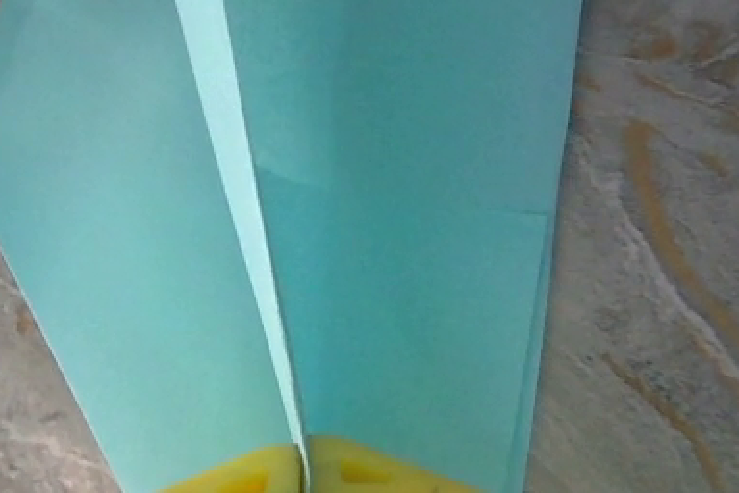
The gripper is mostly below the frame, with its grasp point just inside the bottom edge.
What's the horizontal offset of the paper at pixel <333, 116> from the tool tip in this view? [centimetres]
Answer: 0.4 to the right
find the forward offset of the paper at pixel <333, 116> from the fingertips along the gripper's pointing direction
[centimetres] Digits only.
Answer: 3.3
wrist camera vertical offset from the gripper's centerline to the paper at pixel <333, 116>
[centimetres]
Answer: 3.6 up
